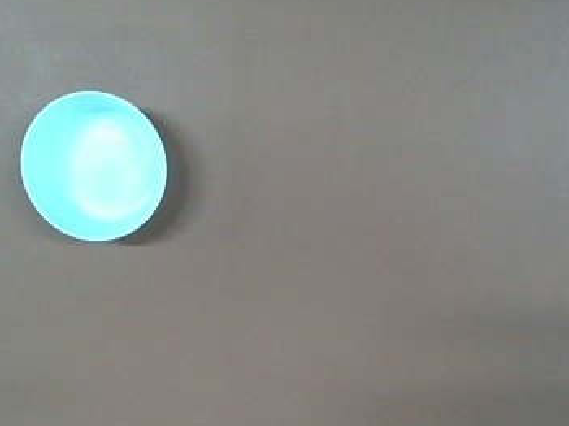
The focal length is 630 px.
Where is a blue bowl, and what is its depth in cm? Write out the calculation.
Location: (93, 150)
Edges: (94, 91), (94, 239)
Span in the image = 239 - 91 = 148 px
Actual span ≈ 12.1 cm
Depth = focal length · actual span / span in the image = 630 · 12.1 / 148 = 51.5 cm
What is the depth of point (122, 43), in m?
0.53
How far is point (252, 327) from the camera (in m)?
0.58
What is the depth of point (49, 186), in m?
0.53
